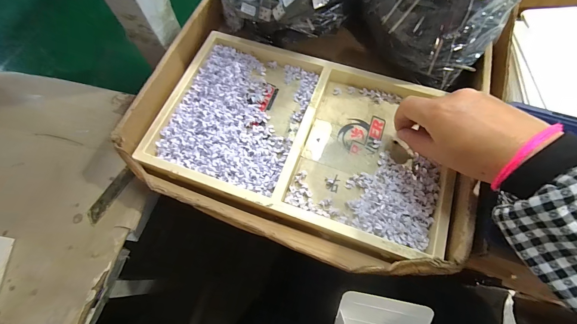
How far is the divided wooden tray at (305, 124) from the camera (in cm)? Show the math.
Edge pixels: (138, 143), (449, 223)
Actual span ≈ 36.1 cm
Span in pixels = √((449 - 138)² + (223 - 143)²) = 321 px
Focal length ≈ 270 px
Depth = focal length × actual span / span in pixels = 270 × 36.1 / 321 = 30.4 cm
